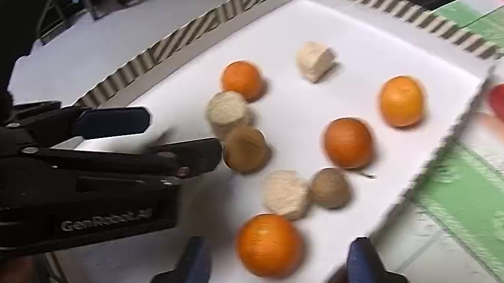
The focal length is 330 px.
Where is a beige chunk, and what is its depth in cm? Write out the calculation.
Location: (315, 57)
Edges: (300, 72), (326, 46)
Apparent size = √((326 - 300)² + (72 - 46)²) = 37 px
Actual size ≈ 2.7 cm
Distance = focal length · actual size / apparent size = 330 · 2.7 / 37 = 24.1 cm
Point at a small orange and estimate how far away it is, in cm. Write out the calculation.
Location: (267, 241)
Edges: (236, 245), (302, 245)
Apparent size = 302 - 236 = 66 px
Actual size ≈ 3.2 cm
Distance = focal length · actual size / apparent size = 330 · 3.2 / 66 = 16.0 cm
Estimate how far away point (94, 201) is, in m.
0.095
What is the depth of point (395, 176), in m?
0.190
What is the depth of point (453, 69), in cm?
24.0
